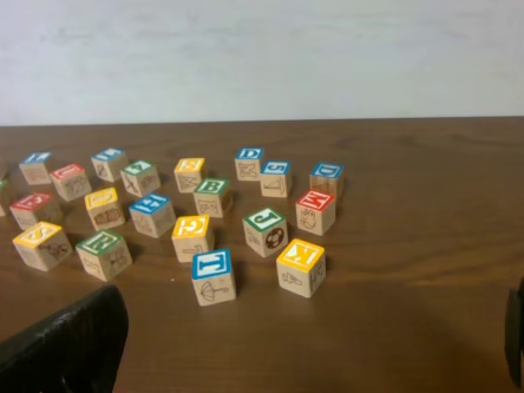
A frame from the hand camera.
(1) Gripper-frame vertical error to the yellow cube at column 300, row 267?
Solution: 4.5 in down
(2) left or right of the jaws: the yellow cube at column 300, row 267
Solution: left
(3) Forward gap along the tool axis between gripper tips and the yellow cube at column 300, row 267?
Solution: 6.7 in
